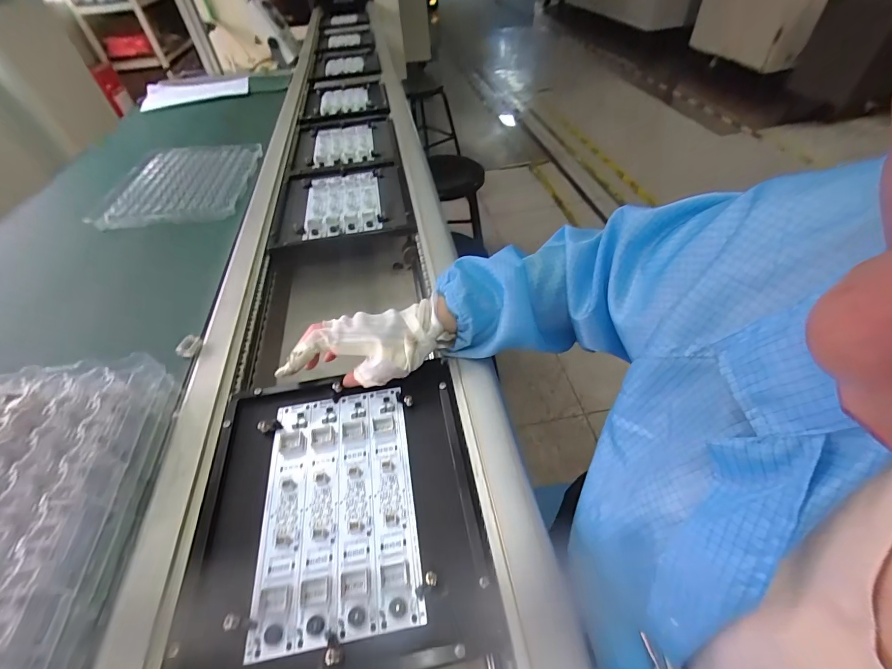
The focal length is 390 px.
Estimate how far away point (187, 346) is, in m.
0.451
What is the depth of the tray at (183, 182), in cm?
74.8
